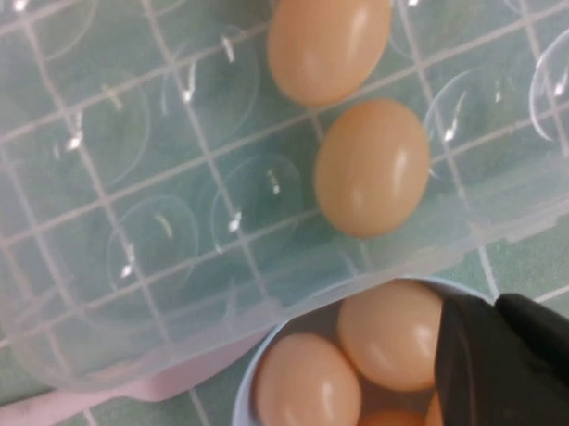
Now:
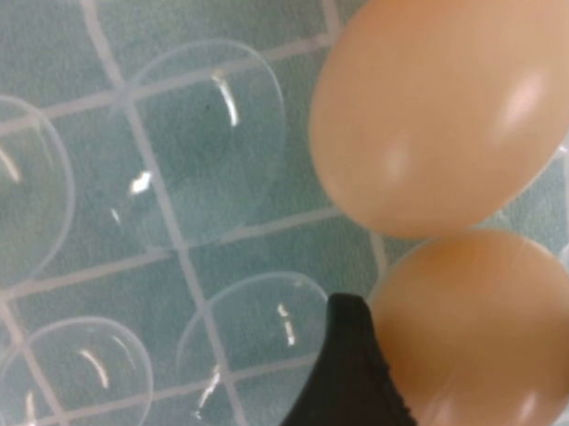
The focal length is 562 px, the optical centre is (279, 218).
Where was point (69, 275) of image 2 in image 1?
[144, 179]
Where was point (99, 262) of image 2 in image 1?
[161, 169]
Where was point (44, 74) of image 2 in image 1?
[128, 59]
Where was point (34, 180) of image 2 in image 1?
[123, 121]
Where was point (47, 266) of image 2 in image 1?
[132, 175]
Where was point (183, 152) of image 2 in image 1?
[205, 95]
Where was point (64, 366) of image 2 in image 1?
[143, 242]
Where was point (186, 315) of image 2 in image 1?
[215, 199]
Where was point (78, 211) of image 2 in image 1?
[148, 138]
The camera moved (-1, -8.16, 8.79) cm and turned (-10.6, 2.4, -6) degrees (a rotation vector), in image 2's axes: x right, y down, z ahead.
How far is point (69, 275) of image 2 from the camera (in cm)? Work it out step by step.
In image 1: (144, 179)
Lens distortion: small
Without the rotation = (144, 179) rotated by (10.6, -2.4, 6) degrees = (125, 55)
Parallax in y = 55 - 275 = -220 px
Pixels from centre = 55 - 218 = -163 px
Depth = (focal length * move down - pixels from centre * move ahead) / parallax = (562 * (-8.16) - (-163) * 8.79) / (-220) = (-4585.92 - (-1432.77)) / (-220) = -3153.15 / (-220) = 14.3 cm
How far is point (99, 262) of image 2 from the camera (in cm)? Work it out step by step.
In image 1: (161, 169)
Lens distortion: small
Without the rotation = (161, 169) rotated by (10.6, -2.4, 6) degrees = (143, 46)
Parallax in y = 46 - 262 = -216 px
Pixels from centre = 46 - 218 = -172 px
Depth = (focal length * move down - pixels from centre * move ahead) / parallax = (562 * (-8.16) - (-172) * 8.79) / (-216) = (-4585.92 - (-1511.88)) / (-216) = -3074.04 / (-216) = 14.2 cm
